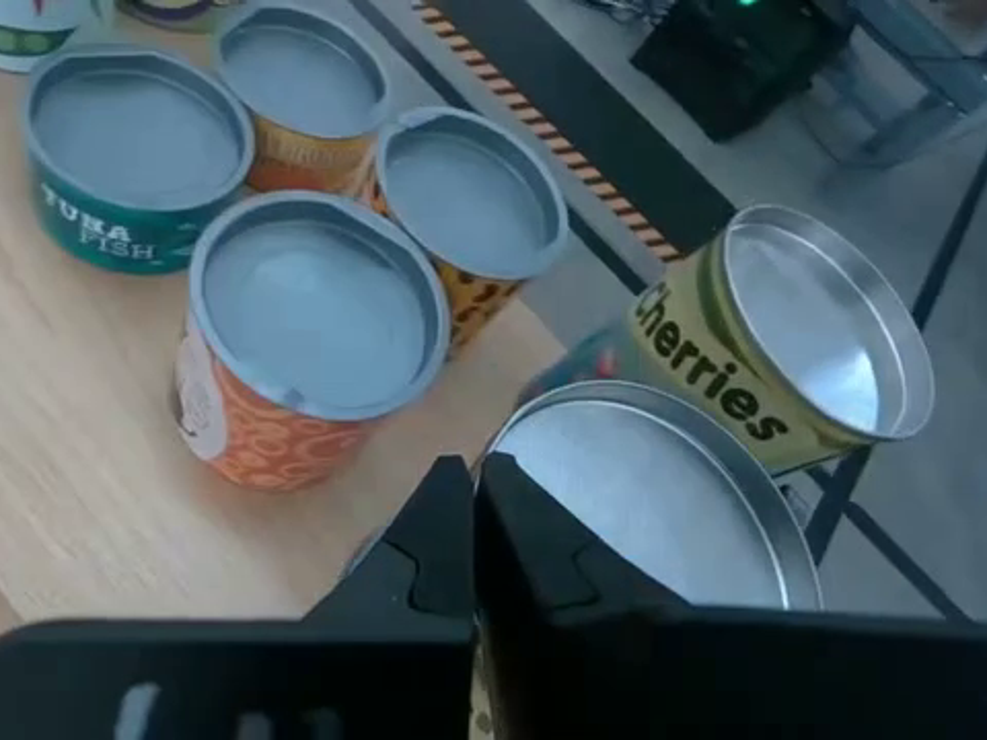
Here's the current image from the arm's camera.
Q: Which is the closer of the two, the teal can at 136,124 or the orange-patterned can at 315,336?
A: the orange-patterned can
Q: Verify: width of the orange-patterned can at 315,336 > 3 cm?
A: yep
Q: how wide the teal can at 136,124 is?
A: 6.0 cm
